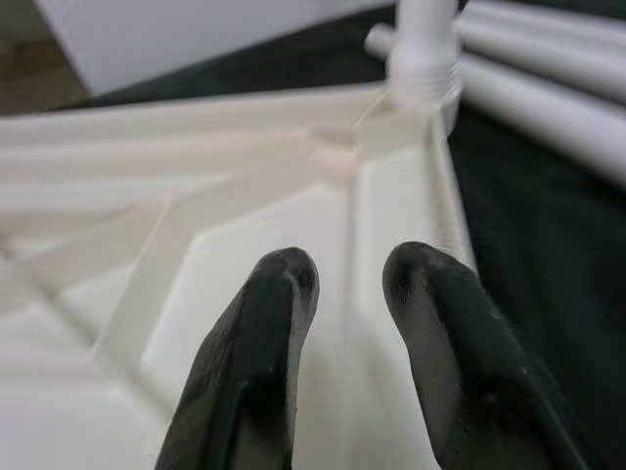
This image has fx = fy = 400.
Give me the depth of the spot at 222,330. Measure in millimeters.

approx. 66 millimeters

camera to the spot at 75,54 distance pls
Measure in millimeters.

approx. 394 millimeters

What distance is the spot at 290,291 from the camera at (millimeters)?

approx. 73 millimeters

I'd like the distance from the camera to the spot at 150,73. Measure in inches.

approx. 17.1 inches

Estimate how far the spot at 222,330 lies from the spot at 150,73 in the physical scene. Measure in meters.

approx. 0.450 meters

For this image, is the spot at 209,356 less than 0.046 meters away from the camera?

no

